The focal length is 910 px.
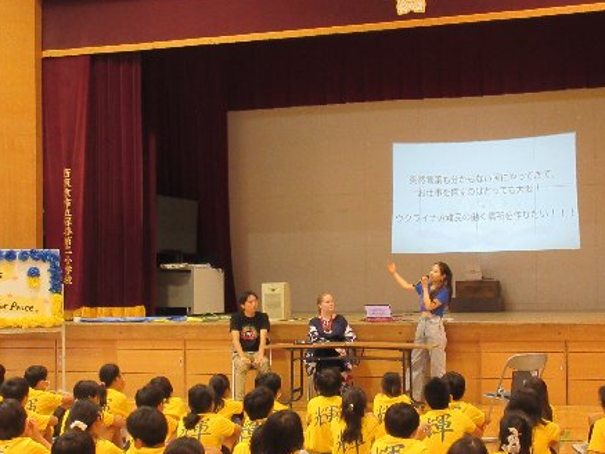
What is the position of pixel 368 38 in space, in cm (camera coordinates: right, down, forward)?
(84, -239, 1155)

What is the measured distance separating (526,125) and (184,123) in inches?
175

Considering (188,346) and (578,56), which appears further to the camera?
(578,56)

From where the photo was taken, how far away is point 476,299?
437 inches

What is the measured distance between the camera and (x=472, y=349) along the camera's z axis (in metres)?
8.19

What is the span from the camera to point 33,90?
951 centimetres

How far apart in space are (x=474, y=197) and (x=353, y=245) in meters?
2.03

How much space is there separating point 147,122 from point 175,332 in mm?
3245

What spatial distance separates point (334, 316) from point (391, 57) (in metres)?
4.63

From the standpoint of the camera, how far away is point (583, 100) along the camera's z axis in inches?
447

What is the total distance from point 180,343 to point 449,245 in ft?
12.7

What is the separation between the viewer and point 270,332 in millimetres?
8589

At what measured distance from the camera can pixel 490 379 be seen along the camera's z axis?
809 cm

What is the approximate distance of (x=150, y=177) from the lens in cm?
1060

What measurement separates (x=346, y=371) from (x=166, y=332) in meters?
1.82

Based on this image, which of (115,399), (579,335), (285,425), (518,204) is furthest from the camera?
(518,204)

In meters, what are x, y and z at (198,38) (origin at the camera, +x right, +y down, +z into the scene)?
(-1.03, -1.88, 9.10)

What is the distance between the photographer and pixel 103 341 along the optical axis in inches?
347

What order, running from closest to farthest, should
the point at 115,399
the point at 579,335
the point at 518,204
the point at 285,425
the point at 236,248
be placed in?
the point at 285,425 → the point at 115,399 → the point at 579,335 → the point at 518,204 → the point at 236,248

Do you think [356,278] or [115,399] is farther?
[356,278]

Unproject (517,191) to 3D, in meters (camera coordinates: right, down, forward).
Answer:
(2.53, -0.42, 10.69)

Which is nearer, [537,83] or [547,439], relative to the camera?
[547,439]

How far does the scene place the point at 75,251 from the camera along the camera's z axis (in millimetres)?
9482
